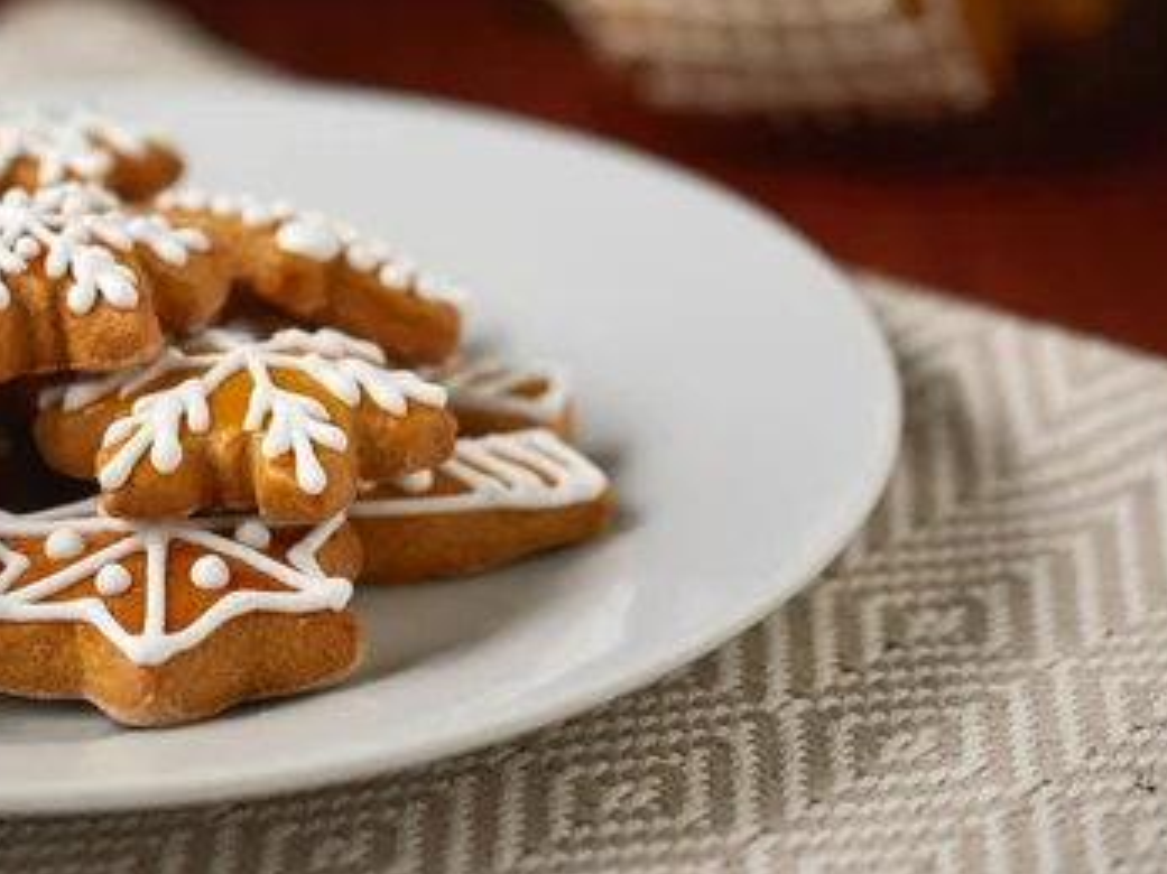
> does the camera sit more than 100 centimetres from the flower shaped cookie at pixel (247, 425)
No
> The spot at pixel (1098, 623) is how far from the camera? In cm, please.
The camera is 63.2 centimetres from the spot at pixel (1098, 623).
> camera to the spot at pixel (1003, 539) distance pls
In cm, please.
66.1 centimetres or so.
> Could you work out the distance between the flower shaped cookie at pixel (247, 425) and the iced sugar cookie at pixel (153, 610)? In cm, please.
Best guess: 3.1 centimetres.
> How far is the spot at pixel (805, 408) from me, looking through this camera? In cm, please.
Roughly 65.2 centimetres.
